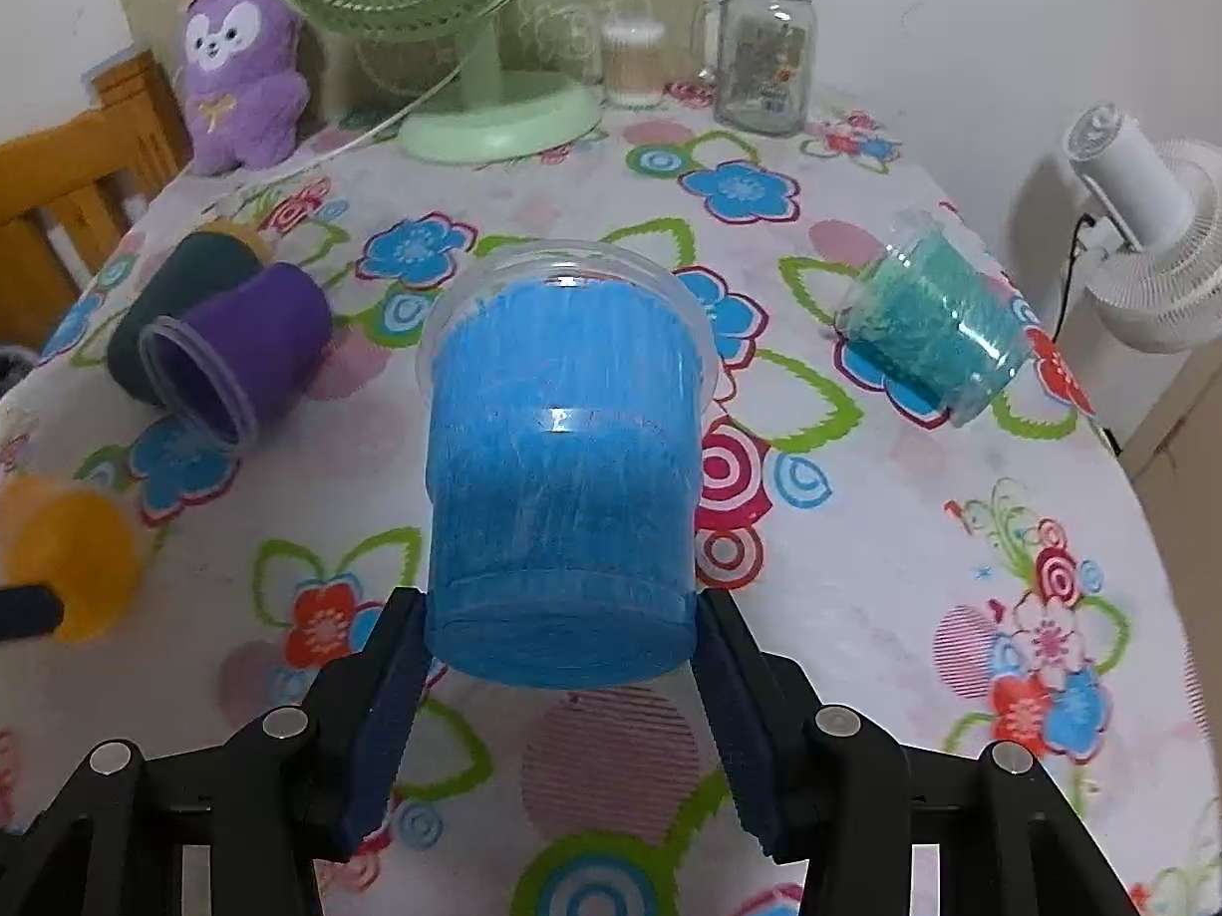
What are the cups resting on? A table with a floral cloth
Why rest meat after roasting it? Resting helps the meat keep its juices when it is cut.
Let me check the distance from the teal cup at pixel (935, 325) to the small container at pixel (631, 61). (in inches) 14.6
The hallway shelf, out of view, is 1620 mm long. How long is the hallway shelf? 1620 mm
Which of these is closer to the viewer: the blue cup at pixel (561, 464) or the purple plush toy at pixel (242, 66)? blue cup
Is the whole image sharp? No, the orange object at the left edge looks blurry.
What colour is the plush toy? The plush toy is purple.
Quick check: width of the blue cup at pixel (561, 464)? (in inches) 2.2
